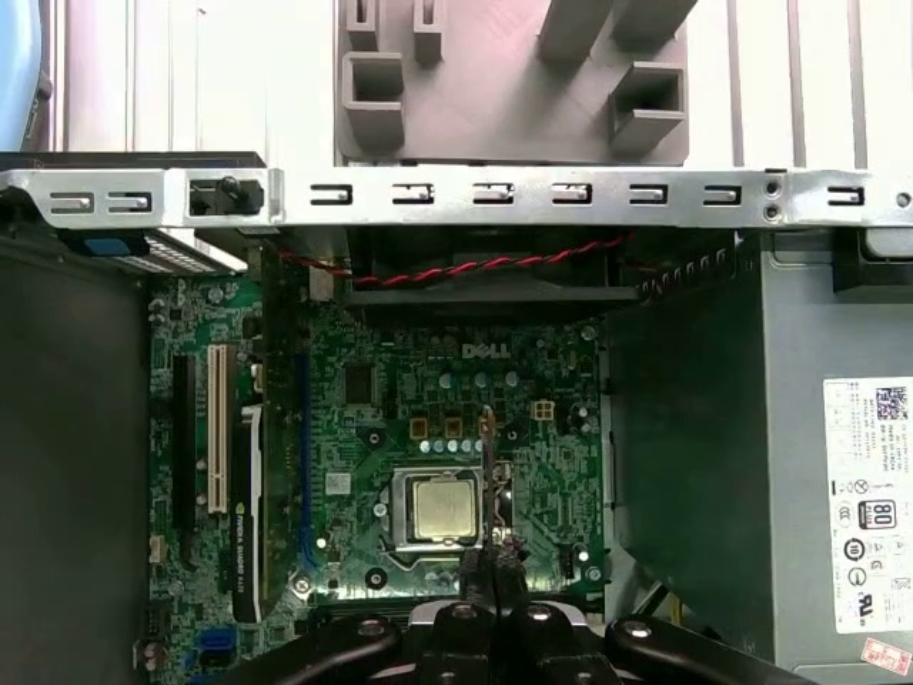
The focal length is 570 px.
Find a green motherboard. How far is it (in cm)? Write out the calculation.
Pixel: (357, 503)
Endpoints: (151, 475), (601, 465)
Size in the image = sqrt((601 - 151)^2 + (475 - 465)^2) = 450 px
Physical size: about 24.3 cm
Depth = focal length * physical size / size in the image = 570 * 24.3 / 450 = 30.8 cm
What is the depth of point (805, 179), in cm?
16.2
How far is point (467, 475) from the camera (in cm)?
30.3
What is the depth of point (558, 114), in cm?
32.9
